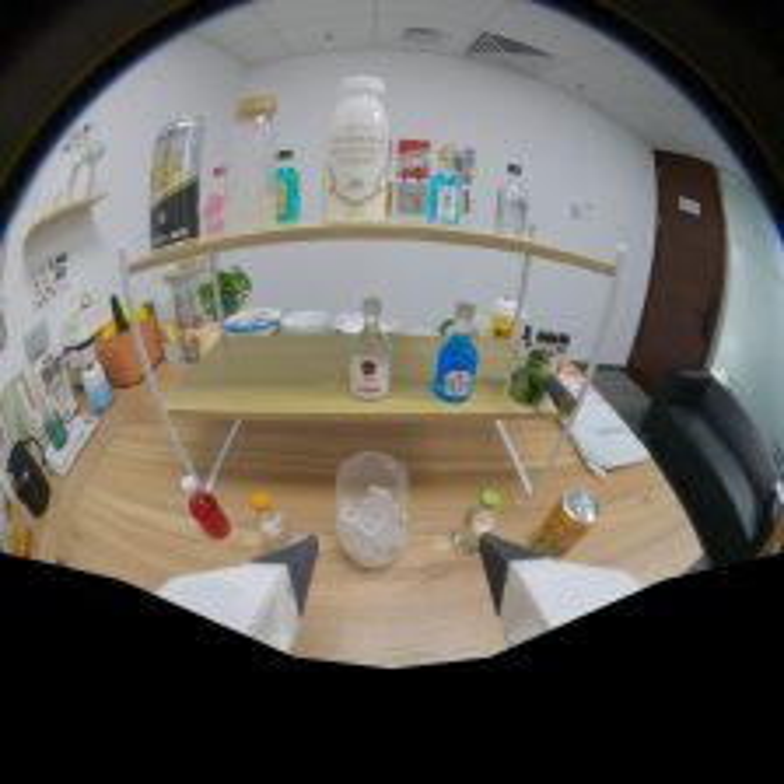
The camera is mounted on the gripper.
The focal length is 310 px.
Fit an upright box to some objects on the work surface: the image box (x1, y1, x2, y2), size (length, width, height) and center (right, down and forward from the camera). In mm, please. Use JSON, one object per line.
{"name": "red liquid bottle", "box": [182, 476, 231, 539], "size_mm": [37, 26, 98], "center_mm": [-215, 141, 292]}

